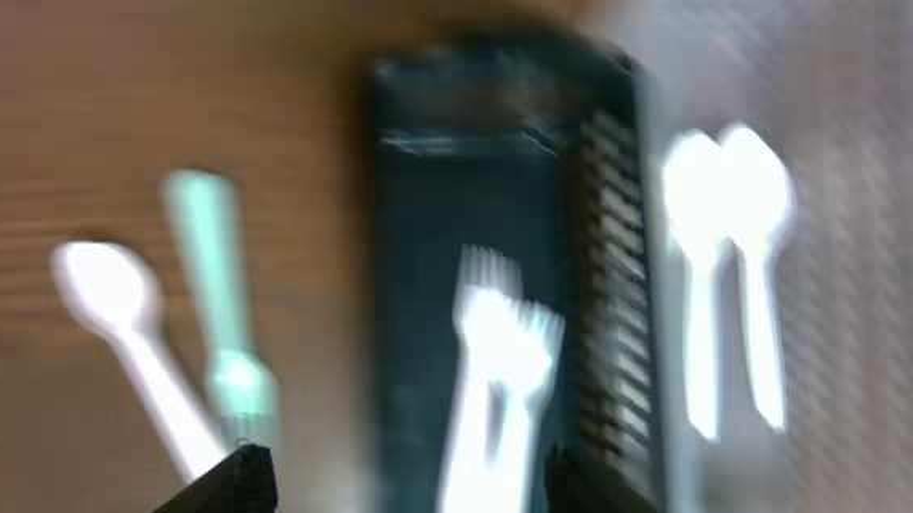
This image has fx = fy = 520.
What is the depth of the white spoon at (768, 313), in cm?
31.9
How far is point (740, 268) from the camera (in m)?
0.32
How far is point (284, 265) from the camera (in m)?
0.30
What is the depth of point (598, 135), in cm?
30.3
